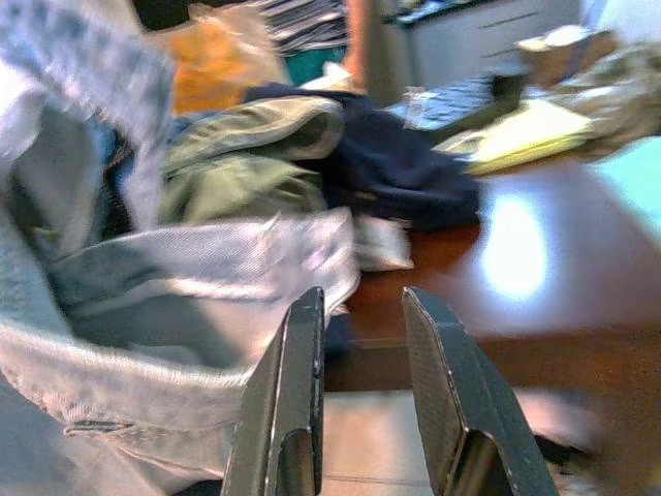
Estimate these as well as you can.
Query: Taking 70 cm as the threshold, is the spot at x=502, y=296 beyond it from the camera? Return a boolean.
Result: false
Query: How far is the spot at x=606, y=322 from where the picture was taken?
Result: 28.9 cm.
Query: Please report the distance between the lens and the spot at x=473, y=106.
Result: Roughly 60.3 cm.
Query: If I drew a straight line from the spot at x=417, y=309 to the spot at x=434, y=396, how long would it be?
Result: ~2.2 cm
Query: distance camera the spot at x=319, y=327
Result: Depth: 9.1 cm.
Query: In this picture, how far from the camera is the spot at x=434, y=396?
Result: About 8.0 cm.
